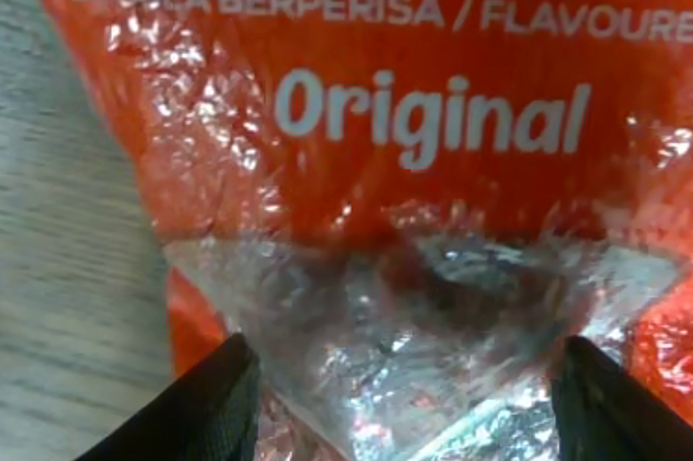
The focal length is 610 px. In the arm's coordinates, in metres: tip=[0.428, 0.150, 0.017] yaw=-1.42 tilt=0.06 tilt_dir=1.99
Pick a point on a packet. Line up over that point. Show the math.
Packet: pixel (461, 36)
Where the gripper would land: (403, 366)
Offset right in the image ~ 0.007 m
Offset up in the image ~ 0.053 m
Image right, in the arm's axes = (cos(yaw), sin(yaw)) = (cos(-1.42), sin(-1.42)) = (0.150, -0.989)
Image up, in the arm's axes = (-sin(yaw), cos(yaw)) = (0.989, 0.150)
Move = offset right * image right + offset up * image up = 0.007 * (0.150, -0.989) + 0.053 * (0.989, 0.150) = (0.053, 0.001) m
New position = tip + move = (0.428, 0.150) + (0.053, 0.001) = (0.481, 0.151) m
Distance to move = sqrt(0.053**2 + 0.001**2) = 0.053 m
Lined up before moving (within 0.02 m)? 0.053 >= 0.02, so no
